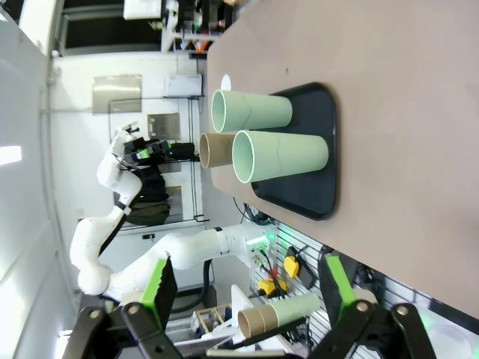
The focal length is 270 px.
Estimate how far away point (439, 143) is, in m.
0.273
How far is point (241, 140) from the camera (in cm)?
45.9
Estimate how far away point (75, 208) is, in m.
3.775
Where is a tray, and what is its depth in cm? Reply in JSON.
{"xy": [304, 194], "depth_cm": 55.8}
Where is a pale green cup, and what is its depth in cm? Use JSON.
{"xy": [263, 155], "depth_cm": 41.0}
